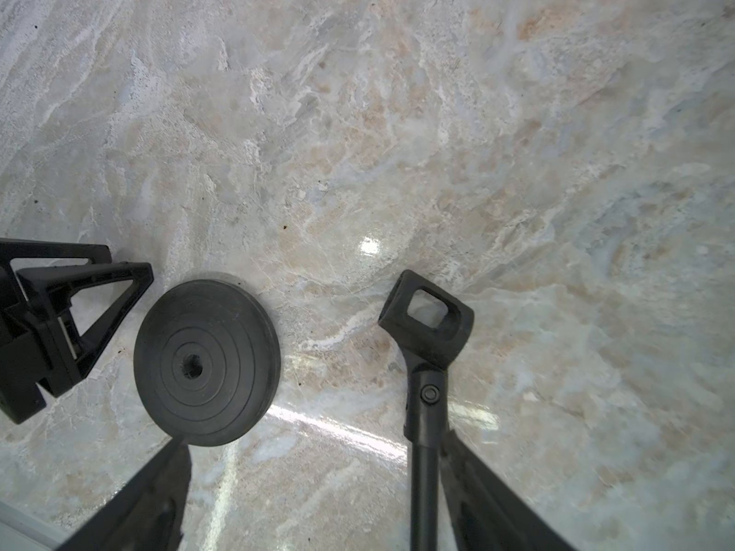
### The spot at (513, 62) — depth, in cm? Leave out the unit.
22.2

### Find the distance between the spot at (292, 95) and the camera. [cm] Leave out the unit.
22.5

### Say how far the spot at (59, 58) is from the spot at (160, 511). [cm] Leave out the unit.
36.1

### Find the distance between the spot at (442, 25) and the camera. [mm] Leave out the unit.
224

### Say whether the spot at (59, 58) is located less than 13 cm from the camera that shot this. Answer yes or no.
no

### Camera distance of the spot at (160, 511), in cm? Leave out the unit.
7.3

